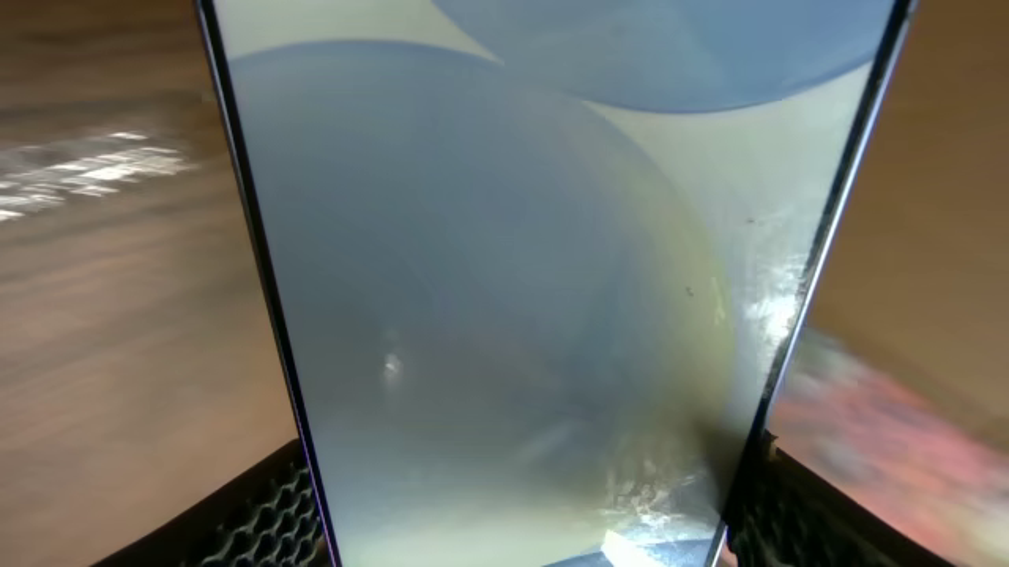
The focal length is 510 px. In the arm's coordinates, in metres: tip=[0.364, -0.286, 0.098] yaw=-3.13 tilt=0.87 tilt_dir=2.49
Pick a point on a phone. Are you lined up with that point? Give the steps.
Phone: at (544, 172)
Where the gripper would land if lowered straight down: (500, 465)
Gap right in the image ≈ 0.018 m
Gap up in the image ≈ 0.053 m
Image right, in the arm's axes = (cos(yaw), sin(yaw)) = (cos(-3.13), sin(-3.13)) = (-1.000, -0.012)
Image up, in the arm's axes = (-sin(yaw), cos(yaw)) = (0.012, -1.000)
Move = gap right * image right + gap up * image up = 0.018 * (-1.000, -0.012) + 0.053 * (0.012, -1.000) = (-0.017, -0.053) m
New position = tip + move = (0.364, -0.286) + (-0.017, -0.053) = (0.347, -0.339) m
Distance to move = sqrt((-0.017)^2 + (-0.053)^2) = 0.056 m
Lined up (within 0.02 m)? 0.056 >= 0.02, so no
